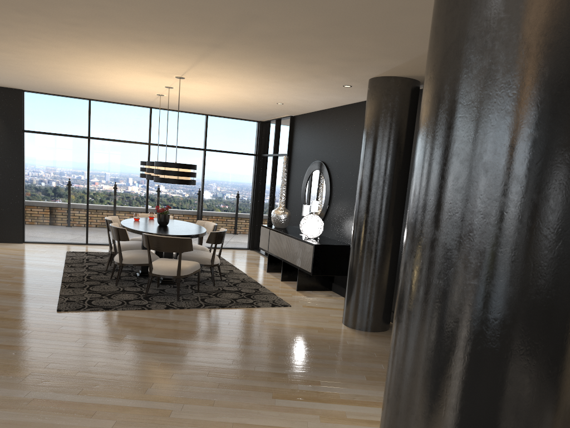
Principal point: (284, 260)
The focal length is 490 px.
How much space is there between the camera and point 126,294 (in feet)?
20.0

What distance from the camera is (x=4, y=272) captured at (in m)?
6.74

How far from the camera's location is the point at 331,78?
214 inches

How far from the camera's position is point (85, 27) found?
4244 millimetres

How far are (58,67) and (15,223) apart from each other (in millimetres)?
3879

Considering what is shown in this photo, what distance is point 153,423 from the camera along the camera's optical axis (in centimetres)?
313

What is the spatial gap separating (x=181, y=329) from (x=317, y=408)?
1992 mm

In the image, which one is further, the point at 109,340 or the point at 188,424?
the point at 109,340

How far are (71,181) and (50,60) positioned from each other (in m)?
3.79

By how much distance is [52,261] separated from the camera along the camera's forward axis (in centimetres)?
774

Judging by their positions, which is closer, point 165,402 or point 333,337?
point 165,402

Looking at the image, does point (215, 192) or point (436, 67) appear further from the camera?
point (215, 192)

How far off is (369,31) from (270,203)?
629 cm

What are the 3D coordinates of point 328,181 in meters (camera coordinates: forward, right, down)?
(7.57, 0.66, -1.22)

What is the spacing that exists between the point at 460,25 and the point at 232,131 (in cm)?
924

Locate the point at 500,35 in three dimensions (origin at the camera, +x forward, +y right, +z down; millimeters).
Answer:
(1249, 548, -572)

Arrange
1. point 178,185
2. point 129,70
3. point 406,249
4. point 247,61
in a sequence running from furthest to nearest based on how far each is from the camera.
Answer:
1. point 178,185
2. point 129,70
3. point 247,61
4. point 406,249

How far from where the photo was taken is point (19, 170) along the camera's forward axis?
8844mm

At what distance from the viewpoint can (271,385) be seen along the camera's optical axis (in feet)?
12.7

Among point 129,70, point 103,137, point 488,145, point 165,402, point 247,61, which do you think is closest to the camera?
point 488,145

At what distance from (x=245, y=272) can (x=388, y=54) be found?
473 centimetres

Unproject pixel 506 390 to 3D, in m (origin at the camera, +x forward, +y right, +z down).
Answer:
(1.38, 0.62, 0.37)

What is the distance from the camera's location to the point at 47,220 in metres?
9.26
